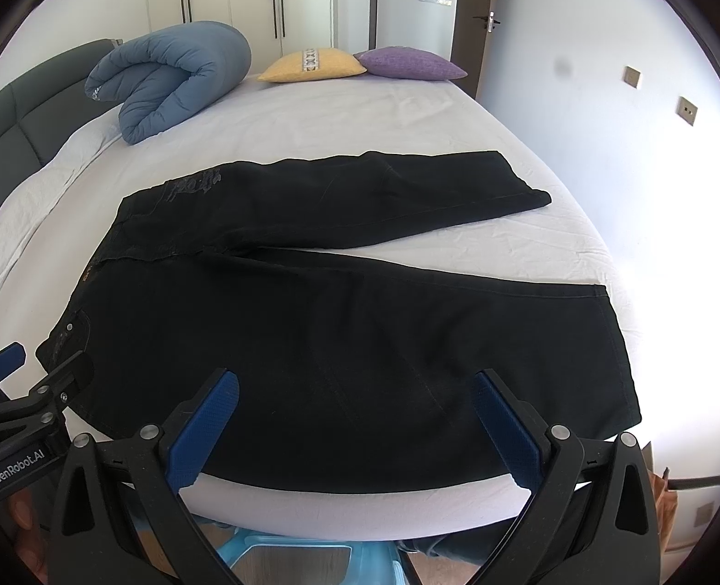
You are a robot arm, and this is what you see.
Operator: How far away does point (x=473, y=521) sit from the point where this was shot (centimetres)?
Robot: Its depth is about 17.2 centimetres.
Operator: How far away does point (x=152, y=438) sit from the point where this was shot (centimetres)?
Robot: Its depth is about 6.3 centimetres.
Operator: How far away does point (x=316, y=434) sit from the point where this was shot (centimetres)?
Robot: Its depth is about 21.2 centimetres.
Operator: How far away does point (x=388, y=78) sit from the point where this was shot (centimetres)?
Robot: Its depth is about 87.8 centimetres.
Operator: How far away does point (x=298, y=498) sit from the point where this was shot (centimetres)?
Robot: Its depth is about 18.6 centimetres.
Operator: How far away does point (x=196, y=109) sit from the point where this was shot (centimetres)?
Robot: Its depth is about 72.6 centimetres.
